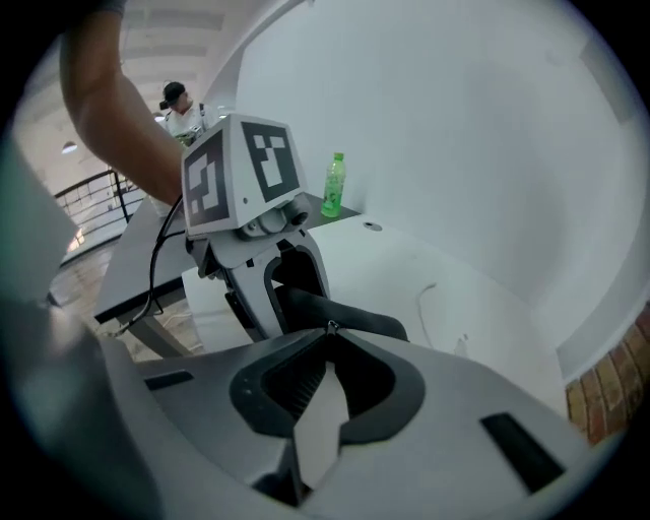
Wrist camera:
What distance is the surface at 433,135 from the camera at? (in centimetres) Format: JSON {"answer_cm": 34.7}
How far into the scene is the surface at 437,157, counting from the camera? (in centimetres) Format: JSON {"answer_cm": 37.0}
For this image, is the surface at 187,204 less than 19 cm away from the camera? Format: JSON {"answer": true}
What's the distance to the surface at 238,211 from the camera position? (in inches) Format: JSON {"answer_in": 3.3}
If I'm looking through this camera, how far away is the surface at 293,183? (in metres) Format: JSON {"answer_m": 0.123}
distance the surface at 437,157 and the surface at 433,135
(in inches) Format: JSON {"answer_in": 2.9}
